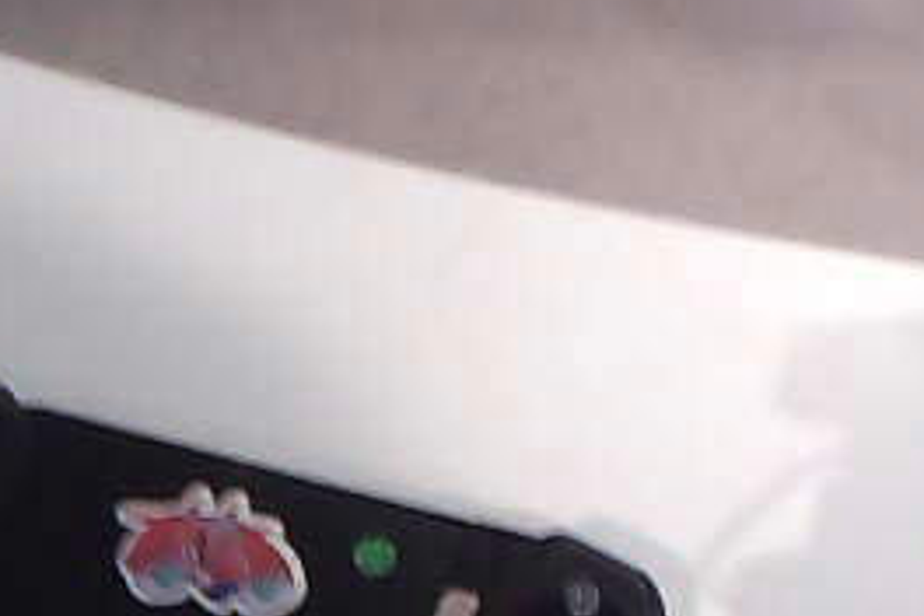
**Question:** To grasp the cartoon sticker, what opening width is needed?
**Answer:** About 2.8 cm across.

**Question:** How much distance separates the camera from the cartoon sticker?
**Answer:** About 38.8 cm from the camera.

